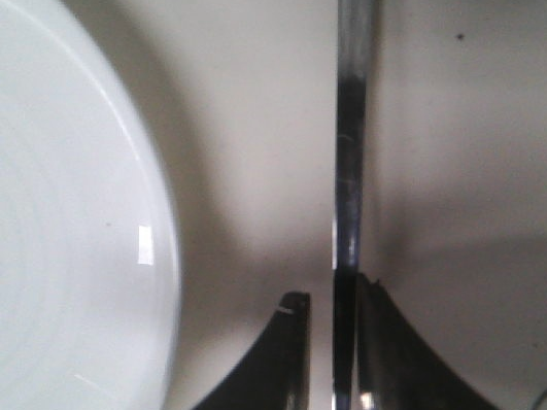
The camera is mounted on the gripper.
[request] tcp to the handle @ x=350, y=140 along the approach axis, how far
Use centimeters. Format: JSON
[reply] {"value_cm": 2.8}
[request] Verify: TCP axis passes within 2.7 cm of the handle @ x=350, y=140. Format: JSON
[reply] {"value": false}
